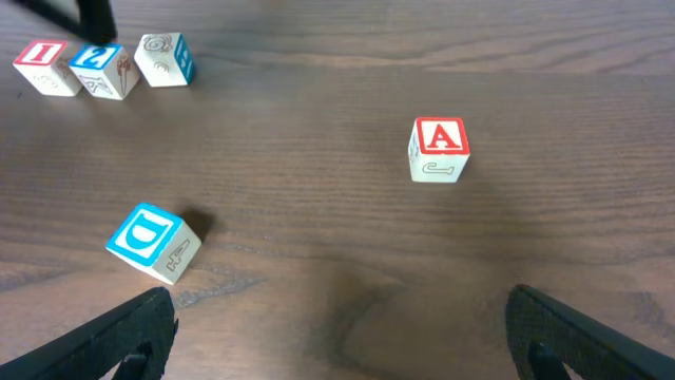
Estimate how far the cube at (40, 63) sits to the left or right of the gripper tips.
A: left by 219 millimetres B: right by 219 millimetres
A: left by 219 millimetres
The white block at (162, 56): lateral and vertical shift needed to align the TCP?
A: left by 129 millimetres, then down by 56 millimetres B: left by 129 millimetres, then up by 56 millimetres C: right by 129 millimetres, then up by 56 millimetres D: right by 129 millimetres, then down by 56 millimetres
B: left by 129 millimetres, then up by 56 millimetres
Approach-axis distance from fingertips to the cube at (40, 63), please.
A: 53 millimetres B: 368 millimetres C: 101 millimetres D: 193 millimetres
D: 193 millimetres
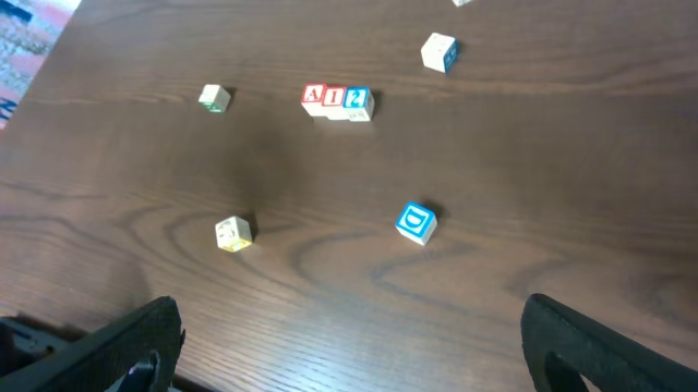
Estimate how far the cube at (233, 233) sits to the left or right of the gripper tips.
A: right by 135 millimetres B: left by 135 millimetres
B: left by 135 millimetres
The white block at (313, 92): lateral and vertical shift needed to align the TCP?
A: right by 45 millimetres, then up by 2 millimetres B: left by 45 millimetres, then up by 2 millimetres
B: left by 45 millimetres, then up by 2 millimetres
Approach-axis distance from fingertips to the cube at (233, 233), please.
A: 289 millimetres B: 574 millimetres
A: 289 millimetres
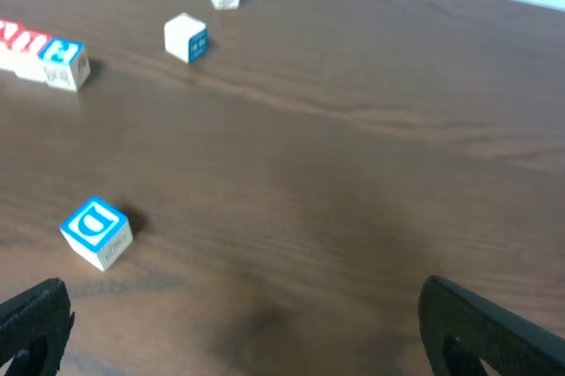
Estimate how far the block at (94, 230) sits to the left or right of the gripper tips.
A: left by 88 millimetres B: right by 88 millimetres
A: left by 88 millimetres
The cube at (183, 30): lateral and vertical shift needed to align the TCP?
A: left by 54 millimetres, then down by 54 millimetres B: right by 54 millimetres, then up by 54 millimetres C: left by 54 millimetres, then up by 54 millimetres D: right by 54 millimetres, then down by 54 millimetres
C: left by 54 millimetres, then up by 54 millimetres
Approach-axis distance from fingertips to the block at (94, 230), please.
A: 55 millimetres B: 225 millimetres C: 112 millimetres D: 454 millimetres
C: 112 millimetres
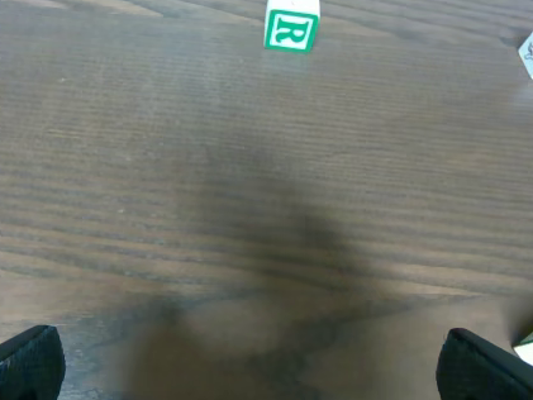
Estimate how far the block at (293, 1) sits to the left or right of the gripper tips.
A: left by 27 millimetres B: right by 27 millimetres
B: right by 27 millimetres
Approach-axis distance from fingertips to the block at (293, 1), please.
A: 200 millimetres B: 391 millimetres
A: 200 millimetres
